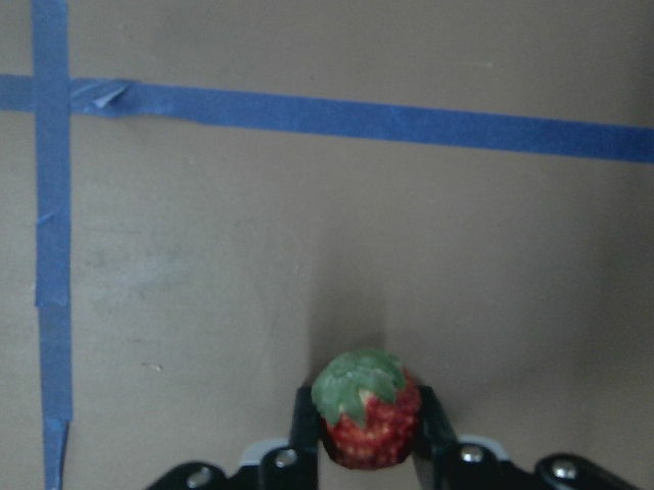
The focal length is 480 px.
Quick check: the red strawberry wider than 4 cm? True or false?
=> false
